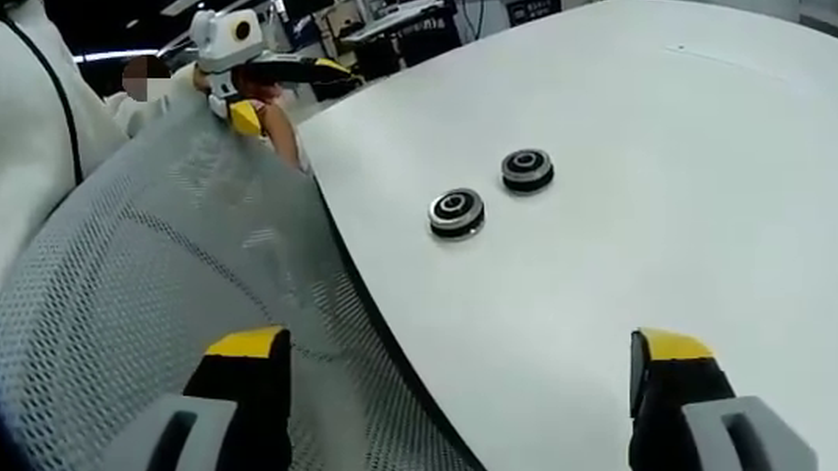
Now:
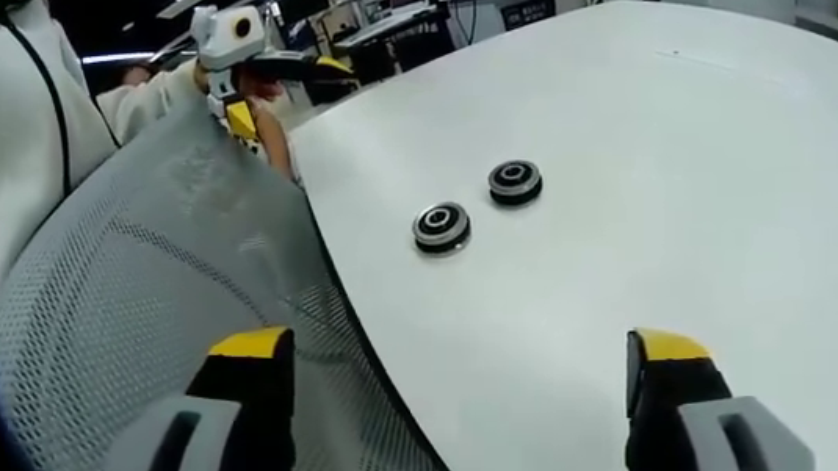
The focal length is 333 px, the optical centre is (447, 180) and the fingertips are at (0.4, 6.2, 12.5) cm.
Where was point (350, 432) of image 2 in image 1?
[360, 420]
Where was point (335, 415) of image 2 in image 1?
[345, 404]
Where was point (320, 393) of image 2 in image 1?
[324, 387]
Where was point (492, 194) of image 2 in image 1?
[505, 181]
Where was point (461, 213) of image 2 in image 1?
[475, 199]
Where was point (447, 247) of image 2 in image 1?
[462, 231]
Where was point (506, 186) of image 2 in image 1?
[519, 173]
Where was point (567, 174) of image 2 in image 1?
[576, 165]
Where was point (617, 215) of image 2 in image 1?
[626, 203]
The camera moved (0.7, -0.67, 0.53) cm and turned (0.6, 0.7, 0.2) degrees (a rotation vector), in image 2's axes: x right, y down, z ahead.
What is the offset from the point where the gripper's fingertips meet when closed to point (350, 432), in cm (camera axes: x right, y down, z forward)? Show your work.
Match in image 1: (360, 420)
Lens distortion: too large to triangulate
Estimated depth ≈ 13.6 cm
Right of the camera ≈ -5.3 cm
Down from the camera ≈ 13.6 cm
From the fingertips = (right, down, depth) - fingertips = (-5.3, 13.6, 13.6) - (0.4, 6.2, 12.5) = (-5.7, 7.4, 1.1) cm
Is that point where the fingertips would close? no
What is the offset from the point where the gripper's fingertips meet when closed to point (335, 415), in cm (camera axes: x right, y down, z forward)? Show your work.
Match in image 1: (345, 404)
Lens distortion: too large to triangulate
Estimated depth ≈ 14.5 cm
Right of the camera ≈ -6.3 cm
Down from the camera ≈ 13.2 cm
From the fingertips = (right, down, depth) - fingertips = (-6.3, 13.2, 14.5) - (0.4, 6.2, 12.5) = (-6.7, 7.0, 2.0) cm
Is that point where the fingertips would close? no
